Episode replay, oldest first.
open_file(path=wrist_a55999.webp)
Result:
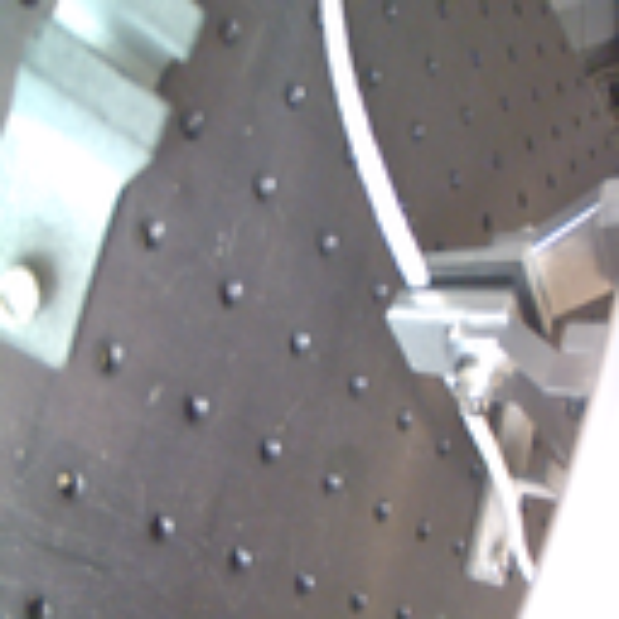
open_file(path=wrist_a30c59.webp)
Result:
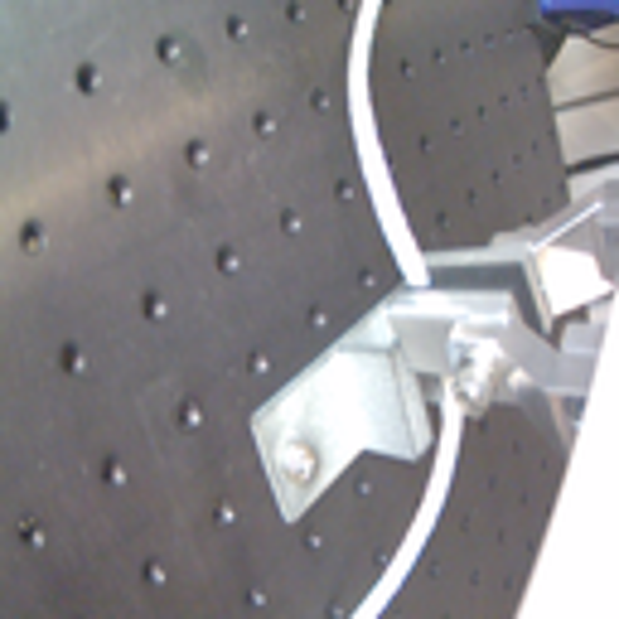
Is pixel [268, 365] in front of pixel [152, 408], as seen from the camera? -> nope
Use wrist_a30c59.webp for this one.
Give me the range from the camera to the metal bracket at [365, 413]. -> Around 165 mm.
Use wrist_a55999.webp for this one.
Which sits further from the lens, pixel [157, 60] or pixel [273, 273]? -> Pixel [273, 273] lies farther out.
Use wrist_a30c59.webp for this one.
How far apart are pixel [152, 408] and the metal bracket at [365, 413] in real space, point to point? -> Estimated: 70 mm.
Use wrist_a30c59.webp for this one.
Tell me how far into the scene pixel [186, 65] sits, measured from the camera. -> Maybe 138 mm.
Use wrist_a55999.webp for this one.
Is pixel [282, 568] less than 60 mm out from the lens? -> nope
